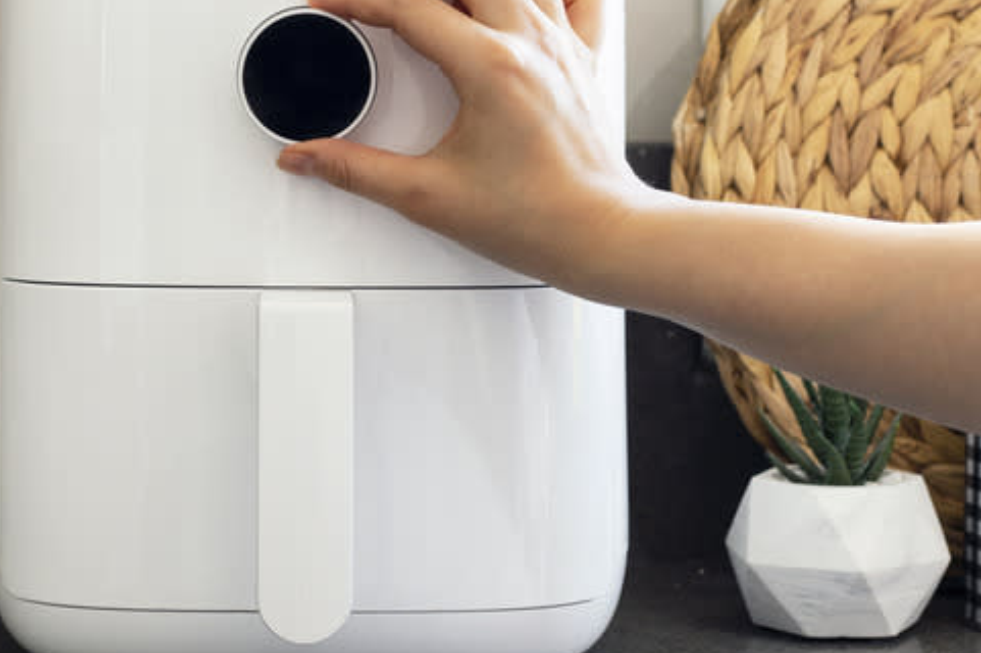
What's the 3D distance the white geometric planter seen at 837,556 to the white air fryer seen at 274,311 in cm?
27.3

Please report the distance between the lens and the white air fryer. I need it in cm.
89.2

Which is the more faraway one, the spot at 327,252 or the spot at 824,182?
spot at 824,182

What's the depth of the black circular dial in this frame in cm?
90.3

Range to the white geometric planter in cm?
100.6

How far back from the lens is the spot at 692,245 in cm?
82.4

